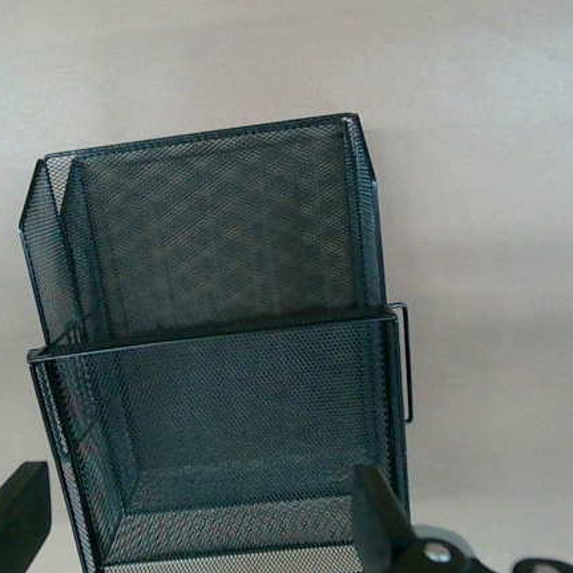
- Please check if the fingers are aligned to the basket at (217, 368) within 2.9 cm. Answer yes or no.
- no
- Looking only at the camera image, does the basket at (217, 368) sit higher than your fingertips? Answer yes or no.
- Yes.
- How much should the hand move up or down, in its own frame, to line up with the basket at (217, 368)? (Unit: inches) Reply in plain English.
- For the arm to point straight at the basket at (217, 368), its up/down shift in gripper coordinates is 2.1 in down.
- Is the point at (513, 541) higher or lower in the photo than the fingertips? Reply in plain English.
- The point at (513, 541) is lower in the photo.
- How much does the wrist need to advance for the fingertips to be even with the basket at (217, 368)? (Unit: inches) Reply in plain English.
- The remaining forward travel before the fingers are even with the basket at (217, 368) is 12.9 in.
